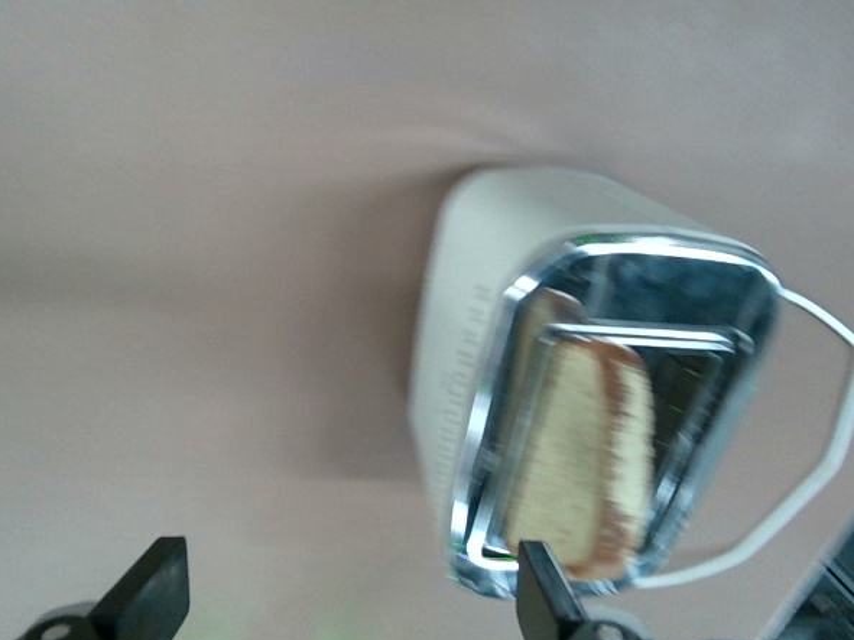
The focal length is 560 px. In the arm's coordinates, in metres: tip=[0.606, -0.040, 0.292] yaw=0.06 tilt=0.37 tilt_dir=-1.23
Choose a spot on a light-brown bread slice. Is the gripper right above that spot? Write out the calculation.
Light-brown bread slice: at (583, 463)
Going straight down, the gripper lands at: (333, 252)
Error right in the picture ≈ 0.104 m
Error up in the picture ≈ -0.033 m
Picture right, in the arm's axes = (cos(yaw), sin(yaw)) = (cos(0.06), sin(0.06)) = (0.998, 0.060)
Picture up, in the arm's axes = (-sin(yaw), cos(yaw)) = (-0.060, 0.998)
Move = error right × picture right + error up × picture up = 0.104 × (0.998, 0.060) + (-0.033) × (-0.060, 0.998) = (0.106, -0.027) m
New position = tip + move = (0.606, -0.040) + (0.106, -0.027) = (0.712, -0.067) m
Distance to move = √(0.106² + (-0.027)²) = 0.109 m
Lined up (within 0.02 m)? 0.109 ≥ 0.02, so no
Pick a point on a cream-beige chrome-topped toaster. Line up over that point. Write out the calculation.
Cream-beige chrome-topped toaster: at (507, 289)
Going straight down, the gripper lands at: (333, 252)
Error right in the picture ≈ 0.081 m
Error up in the picture ≈ 0.030 m, after correcting for the viewing angle (in raw pixels, the point is below the landing spot)
Picture right, in the arm's axes = (cos(yaw), sin(yaw)) = (cos(0.06), sin(0.06)) = (0.998, 0.060)
Picture up, in the arm's axes = (-sin(yaw), cos(yaw)) = (-0.060, 0.998)
Move = error right × picture right + error up × picture up = 0.081 × (0.998, 0.060) + 0.030 × (-0.060, 0.998) = (0.079, 0.035) m
New position = tip + move = (0.606, -0.040) + (0.079, 0.035) = (0.685, -0.005) m
Distance to move = √(0.079² + 0.035²) = 0.086 m
Lined up to begin with (within 0.02 m)? 0.086 ≥ 0.02, so no
